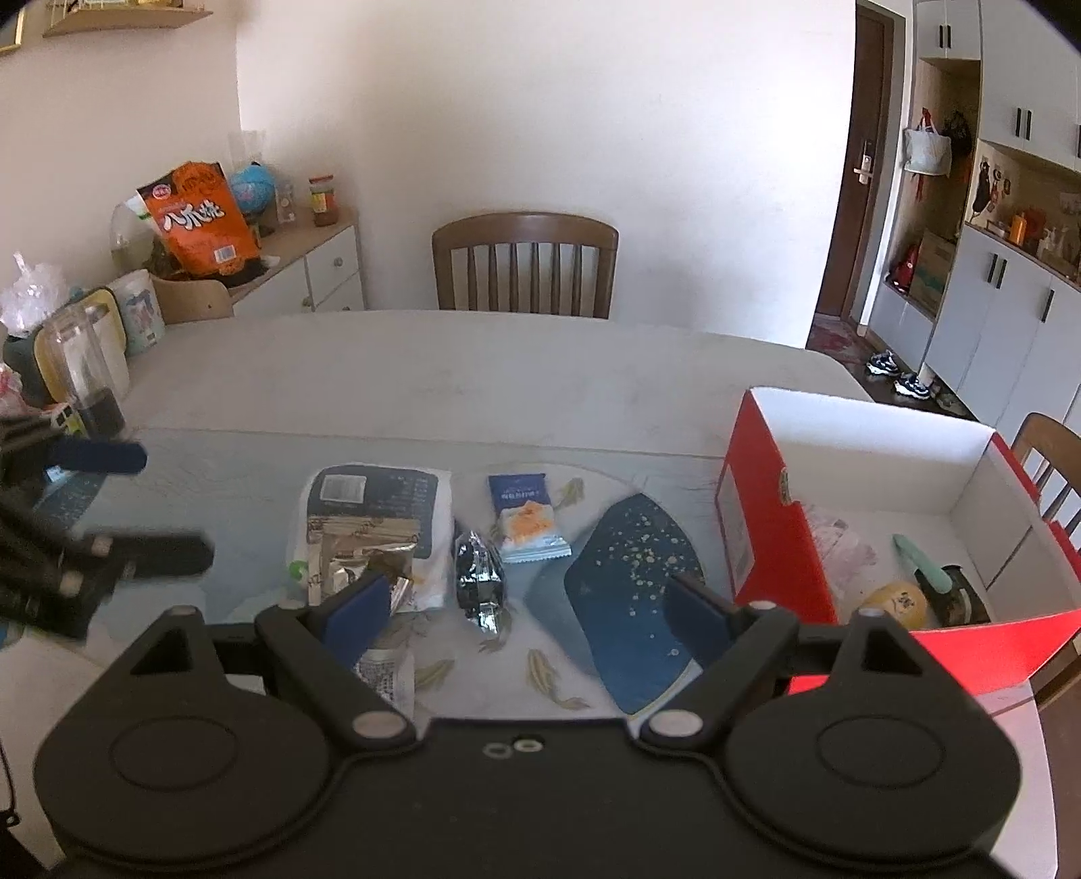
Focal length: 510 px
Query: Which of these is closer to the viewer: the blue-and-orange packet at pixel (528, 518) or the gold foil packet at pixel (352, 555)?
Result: The gold foil packet is the nearer one.
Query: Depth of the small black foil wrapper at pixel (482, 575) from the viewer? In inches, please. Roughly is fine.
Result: It's about 12in away.
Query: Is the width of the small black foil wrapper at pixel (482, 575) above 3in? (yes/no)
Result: no
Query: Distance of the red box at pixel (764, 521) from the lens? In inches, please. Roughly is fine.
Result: It's 11in away.
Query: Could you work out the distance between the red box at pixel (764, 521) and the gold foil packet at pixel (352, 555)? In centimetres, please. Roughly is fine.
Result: That's roughly 25cm.
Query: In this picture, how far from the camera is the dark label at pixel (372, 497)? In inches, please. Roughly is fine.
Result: Around 13in.
